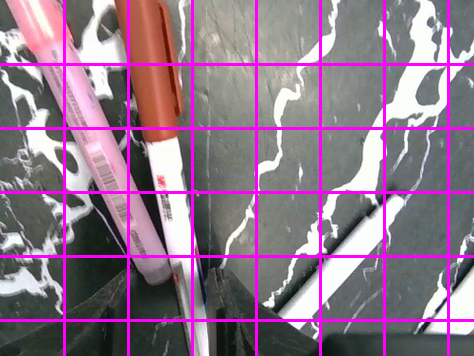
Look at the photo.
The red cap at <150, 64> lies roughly 72 millimeters from the fingertips.
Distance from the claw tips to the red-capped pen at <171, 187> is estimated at 36 millimeters.
